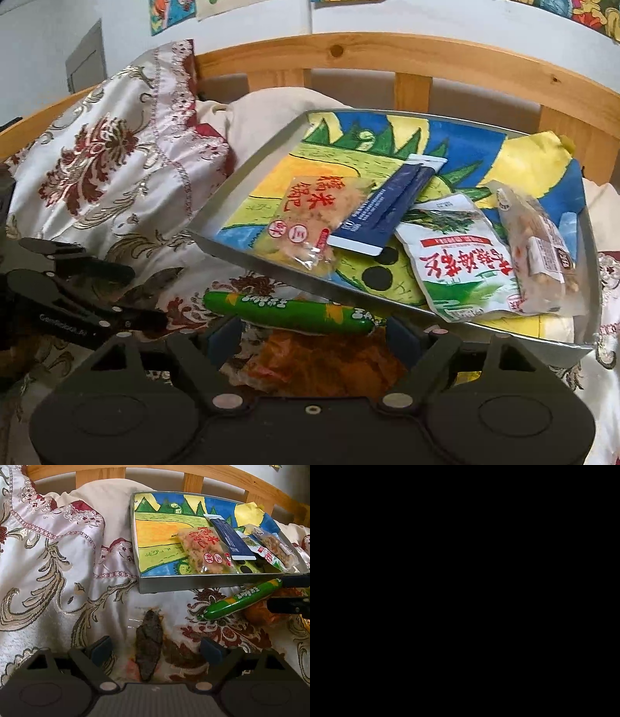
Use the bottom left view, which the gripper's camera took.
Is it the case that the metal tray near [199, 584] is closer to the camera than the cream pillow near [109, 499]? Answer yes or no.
Yes
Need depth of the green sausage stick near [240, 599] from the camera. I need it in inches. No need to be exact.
7 inches from the camera.
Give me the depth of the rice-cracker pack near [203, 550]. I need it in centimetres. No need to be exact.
That's 22 centimetres.
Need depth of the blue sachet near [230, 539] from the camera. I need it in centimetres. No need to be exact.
Its depth is about 26 centimetres.
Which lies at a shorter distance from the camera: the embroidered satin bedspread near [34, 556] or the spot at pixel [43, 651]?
Looks like the spot at pixel [43, 651].
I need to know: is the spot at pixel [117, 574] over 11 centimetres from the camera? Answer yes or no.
Yes
